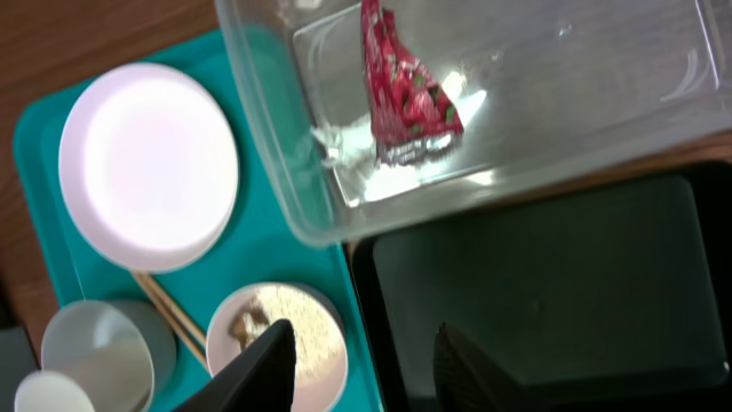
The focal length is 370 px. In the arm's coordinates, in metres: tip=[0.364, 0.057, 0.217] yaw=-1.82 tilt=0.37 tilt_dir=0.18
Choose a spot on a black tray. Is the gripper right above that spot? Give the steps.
Black tray: pixel (707, 176)
Where the gripper would land: (406, 221)
Error right in the image ≈ 0.214 m
Error up in the image ≈ 0.041 m
Image right, in the arm's axes = (cos(yaw), sin(yaw)) = (cos(-1.82), sin(-1.82)) = (-0.247, -0.969)
Image up, in the arm's axes = (-sin(yaw), cos(yaw)) = (0.969, -0.247)
Move = error right × image right + error up × image up = 0.214 × (-0.247, -0.969) + 0.041 × (0.969, -0.247) = (-0.013, -0.217) m
New position = tip + move = (0.364, 0.057) + (-0.013, -0.217) = (0.351, -0.160) m
Length of the move = √((-0.013)² + (-0.217)²) = 0.217 m
Lined up (within 0.02 m)? 0.217 ≥ 0.02, so no
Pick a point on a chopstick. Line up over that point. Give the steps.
Chopstick: pixel (189, 332)
Where the gripper would land: (406, 221)
Error right in the image ≈ -0.210 m
Error up in the image ≈ -0.116 m
Image right, in the arm's axes = (cos(yaw), sin(yaw)) = (cos(-1.82), sin(-1.82)) = (-0.247, -0.969)
Image up, in the arm's axes = (-sin(yaw), cos(yaw)) = (0.969, -0.247)
Move = error right × image right + error up × image up = -0.210 × (-0.247, -0.969) + (-0.116) × (0.969, -0.247) = (-0.061, 0.232) m
New position = tip + move = (0.364, 0.057) + (-0.061, 0.232) = (0.303, 0.289) m
Length of the move = √((-0.061)² + 0.232²) = 0.240 m
Lined up before moving (within 0.02 m)? 0.240 ≥ 0.02, so no
